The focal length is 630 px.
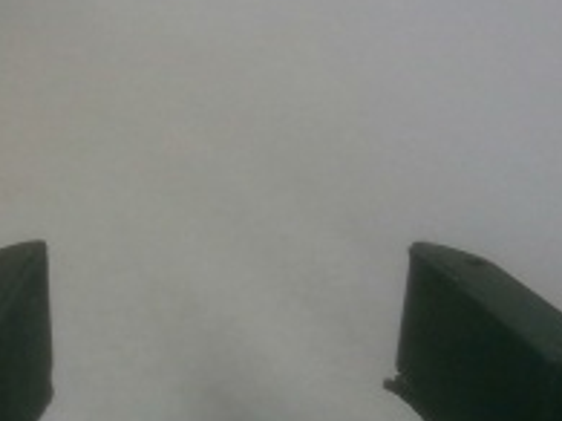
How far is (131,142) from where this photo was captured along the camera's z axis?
0.693 ft

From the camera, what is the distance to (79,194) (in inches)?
7.80

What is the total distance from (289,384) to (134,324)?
4.6 centimetres

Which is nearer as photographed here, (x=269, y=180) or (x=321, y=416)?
(x=321, y=416)

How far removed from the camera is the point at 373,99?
22.8cm

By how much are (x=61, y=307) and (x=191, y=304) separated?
0.126 ft

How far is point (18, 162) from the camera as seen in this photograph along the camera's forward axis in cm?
20.4

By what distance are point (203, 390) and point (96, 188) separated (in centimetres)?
7.7

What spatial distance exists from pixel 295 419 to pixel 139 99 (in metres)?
0.124

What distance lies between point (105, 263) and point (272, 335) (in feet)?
0.179

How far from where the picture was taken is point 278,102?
0.738 feet

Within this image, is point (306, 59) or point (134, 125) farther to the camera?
point (306, 59)

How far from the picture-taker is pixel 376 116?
22.4 centimetres

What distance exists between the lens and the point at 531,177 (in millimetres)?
212

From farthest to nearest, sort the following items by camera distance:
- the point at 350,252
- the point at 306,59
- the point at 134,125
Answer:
the point at 306,59
the point at 134,125
the point at 350,252

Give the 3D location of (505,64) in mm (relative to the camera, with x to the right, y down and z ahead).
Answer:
(78, -52, 243)

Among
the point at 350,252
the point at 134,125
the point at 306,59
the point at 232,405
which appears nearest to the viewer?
the point at 232,405

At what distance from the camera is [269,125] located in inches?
8.59

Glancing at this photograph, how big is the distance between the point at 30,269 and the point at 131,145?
13.1 centimetres

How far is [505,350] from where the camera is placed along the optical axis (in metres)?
0.083

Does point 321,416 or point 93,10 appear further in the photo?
point 93,10

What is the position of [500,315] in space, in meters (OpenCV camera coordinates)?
(0.027, 0.013, 0.084)

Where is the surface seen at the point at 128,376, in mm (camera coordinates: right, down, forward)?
(-41, 45, 164)
